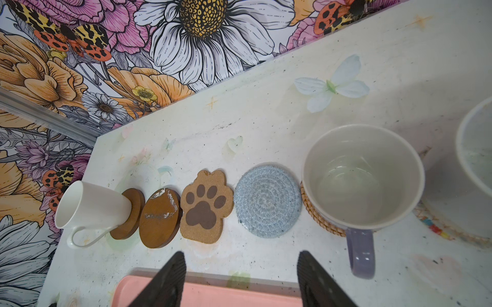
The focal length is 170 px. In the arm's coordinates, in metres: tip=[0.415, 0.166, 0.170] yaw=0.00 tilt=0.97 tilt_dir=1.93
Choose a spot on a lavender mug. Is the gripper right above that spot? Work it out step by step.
Lavender mug: pixel (363, 178)
Where the gripper would land: (298, 250)
Offset right in the picture ≈ 0.089 m
Offset up in the picture ≈ 0.076 m
Picture right, in the arm's axes = (cos(yaw), sin(yaw)) = (cos(0.00), sin(0.00)) = (1.000, 0.000)
Picture up, in the arm's axes = (-sin(yaw), cos(yaw)) = (0.000, 1.000)
Move = offset right × picture right + offset up × picture up = 0.089 × (1.000, 0.000) + 0.076 × (0.000, 1.000) = (0.089, 0.076) m
New position = tip + move = (0.415, 0.166) + (0.089, 0.076) = (0.504, 0.242) m
Distance to move = √(0.089² + 0.076²) = 0.117 m
Lined up (within 0.02 m)? 0.117 ≥ 0.02, so no
